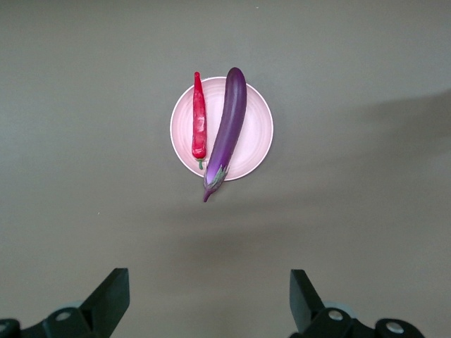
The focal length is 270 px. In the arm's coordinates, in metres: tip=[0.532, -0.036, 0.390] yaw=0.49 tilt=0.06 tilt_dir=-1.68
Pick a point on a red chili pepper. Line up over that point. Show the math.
Red chili pepper: pixel (199, 116)
Spot straight below the gripper: (229, 176)
Error right in the image ≈ -0.053 m
Error up in the image ≈ 0.117 m
Image right, in the arm's axes = (cos(yaw), sin(yaw)) = (cos(0.49), sin(0.49)) = (0.882, 0.471)
Image up, in the arm's axes = (-sin(yaw), cos(yaw)) = (-0.471, 0.882)
Move = error right * image right + error up * image up = -0.053 * (0.882, 0.471) + 0.117 * (-0.471, 0.882) = (-0.102, 0.078) m
Target = tip + move = (0.532, -0.036) + (-0.102, 0.078) = (0.430, 0.042) m
Distance to move = sqrt((-0.102)^2 + 0.078^2) = 0.128 m
Lined up before moving (within 0.02 m)? 0.128 >= 0.02, so no
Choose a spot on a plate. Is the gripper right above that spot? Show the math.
Plate: pixel (252, 147)
Spot straight below the gripper: (229, 176)
Error right in the image ≈ 0.046 m
Error up in the image ≈ 0.056 m
Image right, in the arm's axes = (cos(yaw), sin(yaw)) = (cos(0.49), sin(0.49)) = (0.882, 0.471)
Image up, in the arm's axes = (-sin(yaw), cos(yaw)) = (-0.471, 0.882)
Move = error right * image right + error up * image up = 0.046 * (0.882, 0.471) + 0.056 * (-0.471, 0.882) = (0.014, 0.071) m
Target = tip + move = (0.532, -0.036) + (0.014, 0.071) = (0.546, 0.035) m
Distance to move = sqrt(0.014^2 + 0.071^2) = 0.072 m
Lined up (within 0.02 m)? 0.072 >= 0.02, so no
